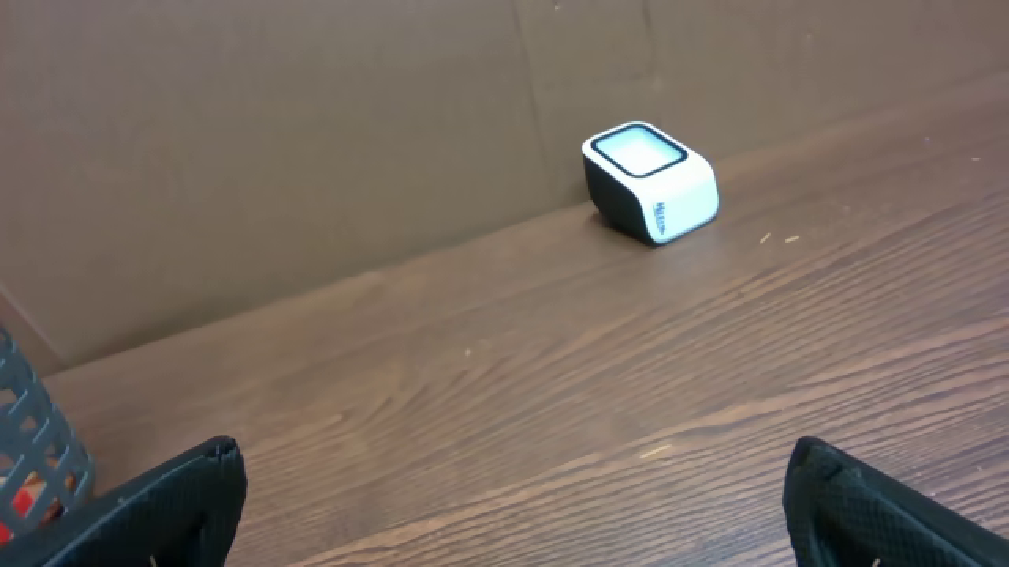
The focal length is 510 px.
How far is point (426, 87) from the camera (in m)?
0.56
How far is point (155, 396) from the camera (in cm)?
49.7
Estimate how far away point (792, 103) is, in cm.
64.6
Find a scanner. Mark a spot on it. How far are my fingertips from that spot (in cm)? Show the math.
Where the fingertips would meet: at (502, 466), depth ~ 9.5 cm
Scanner: at (650, 183), depth ~ 48.5 cm
Ahead = object depth - fingertip depth = 48.5 - 9.5 = 39.0 cm
Right of the fingertips ~ 13.6 cm
Down from the fingertips ~ -13.1 cm
Distance = sqrt(ahead**2 + right**2 + down**2) = sqrt(39.0**2 + 13.6**2 + (-13.1)**2) = 43.3 cm
